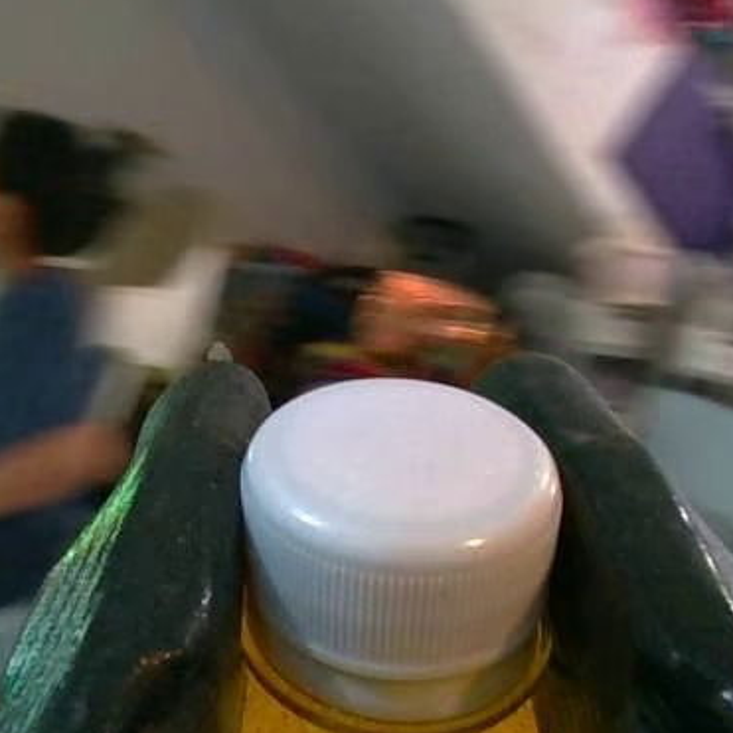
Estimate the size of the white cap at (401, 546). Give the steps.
Physical span ≈ 3.1 cm
Edge pixels: (401, 380), (401, 722)
Span in pixels = 722 − 380 = 342 px
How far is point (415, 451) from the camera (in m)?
0.070
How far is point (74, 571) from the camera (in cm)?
6.1
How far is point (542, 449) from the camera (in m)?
0.071
